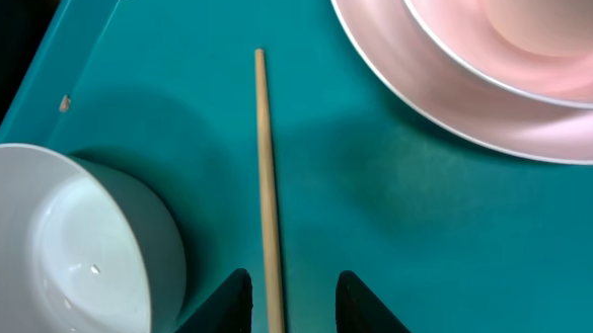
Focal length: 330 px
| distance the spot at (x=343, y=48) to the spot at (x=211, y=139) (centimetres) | 7.5 |
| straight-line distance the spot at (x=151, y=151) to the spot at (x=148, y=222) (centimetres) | 4.8 |
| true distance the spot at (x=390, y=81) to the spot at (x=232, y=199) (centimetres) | 8.9 |
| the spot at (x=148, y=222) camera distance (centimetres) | 13.3 |
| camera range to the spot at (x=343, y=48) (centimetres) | 14.7 |
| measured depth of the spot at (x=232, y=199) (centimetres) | 15.8 |
